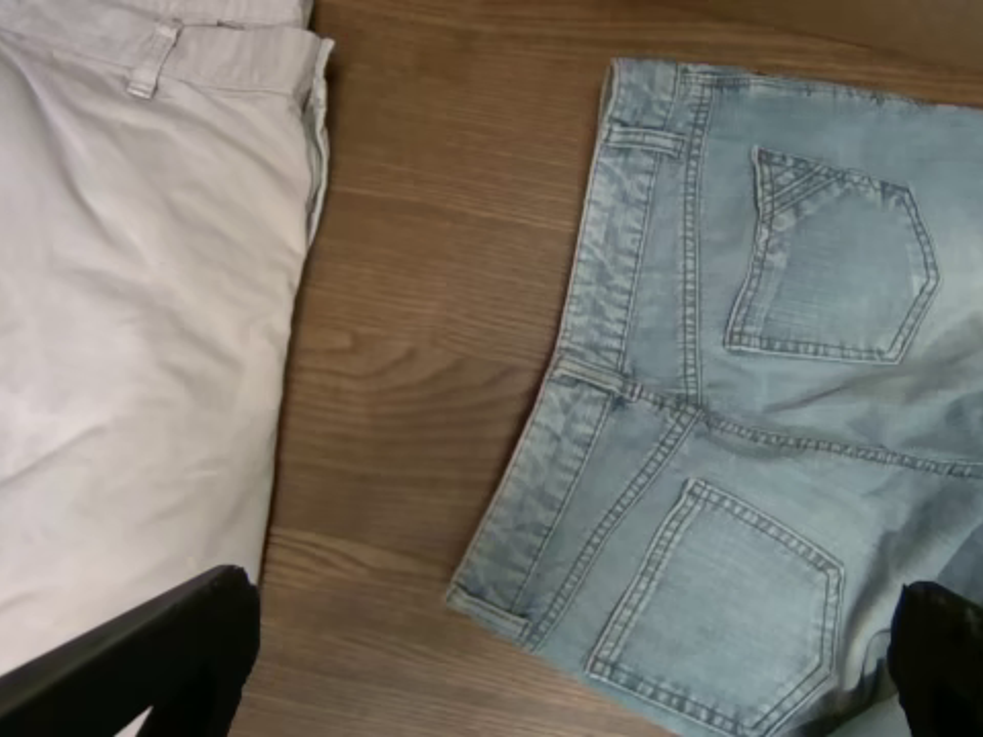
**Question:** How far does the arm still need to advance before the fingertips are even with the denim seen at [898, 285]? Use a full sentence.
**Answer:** Moving straight along its axis, the tool tip reaches the level of the denim seen at [898, 285] after 31.9 centimeters.

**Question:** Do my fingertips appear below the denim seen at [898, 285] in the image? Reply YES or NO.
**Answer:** YES.

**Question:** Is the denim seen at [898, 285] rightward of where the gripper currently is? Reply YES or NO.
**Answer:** YES

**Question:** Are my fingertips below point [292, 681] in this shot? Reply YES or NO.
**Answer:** NO.

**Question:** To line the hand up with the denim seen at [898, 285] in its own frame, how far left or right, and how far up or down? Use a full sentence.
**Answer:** The alignment correction needed for the denim seen at [898, 285] in the gripper's own frame is 19.5 centimeters right and 6.0 centimeters down.

